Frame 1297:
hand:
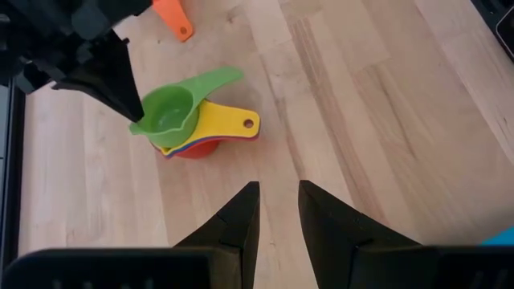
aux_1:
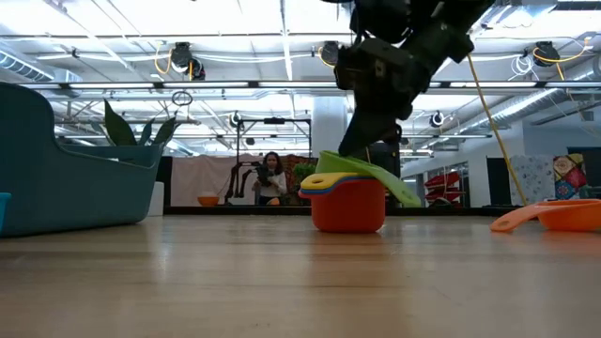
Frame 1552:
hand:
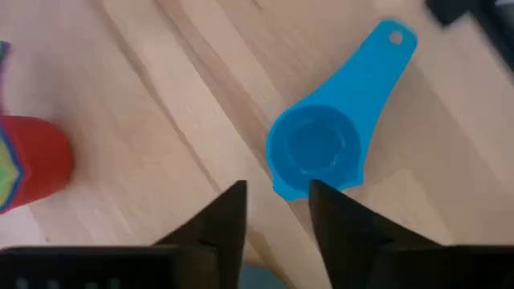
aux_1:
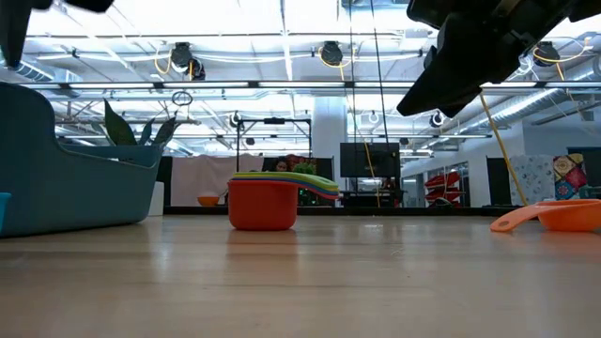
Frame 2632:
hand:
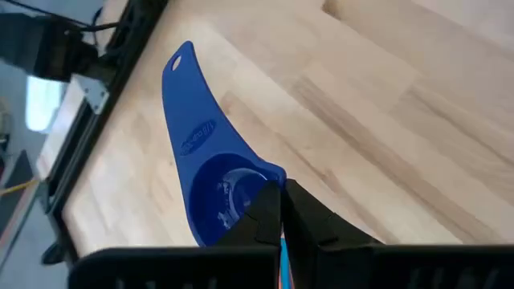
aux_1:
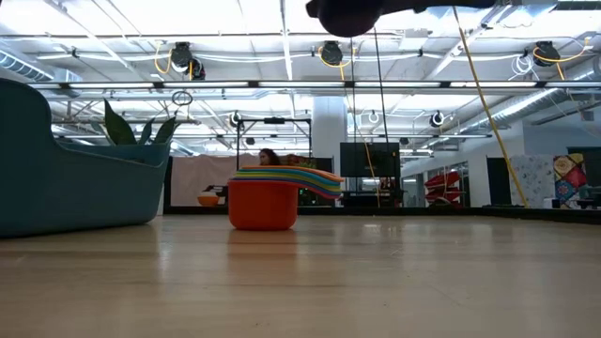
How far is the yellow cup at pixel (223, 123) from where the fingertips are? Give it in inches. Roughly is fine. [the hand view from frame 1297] 7 in
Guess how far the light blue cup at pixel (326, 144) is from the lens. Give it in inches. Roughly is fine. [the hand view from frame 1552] 8 in
